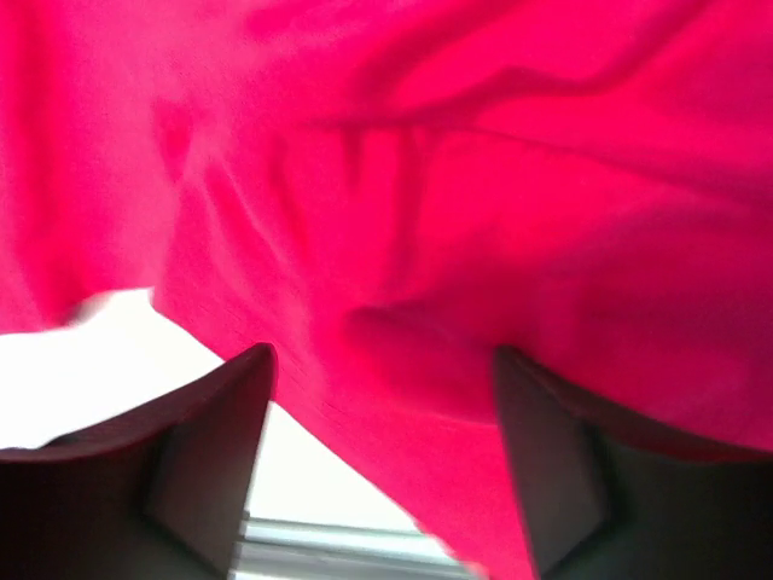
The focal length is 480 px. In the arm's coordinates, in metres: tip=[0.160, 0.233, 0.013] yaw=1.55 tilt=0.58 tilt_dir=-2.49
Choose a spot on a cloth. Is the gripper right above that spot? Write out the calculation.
Cloth: pixel (384, 190)
Spot straight below the gripper: (374, 348)
Gap right in the picture ≈ 0.002 m
Gap up in the picture ≈ 0.049 m
Picture right, in the arm's axes = (cos(yaw), sin(yaw)) = (cos(1.55), sin(1.55)) = (0.021, 1.000)
Picture up, in the arm's axes = (-sin(yaw), cos(yaw)) = (-1.000, 0.021)
Move = gap right × picture right + gap up × picture up = 0.002 × (0.021, 1.000) + 0.049 × (-1.000, 0.021) = (-0.049, 0.003) m
Target = tip + move = (0.160, 0.233) + (-0.049, 0.003) = (0.111, 0.236) m
Length of the move = √((-0.049)² + 0.003²) = 0.049 m
Lined up (within 0.02 m)? 0.049 ≥ 0.02, so no
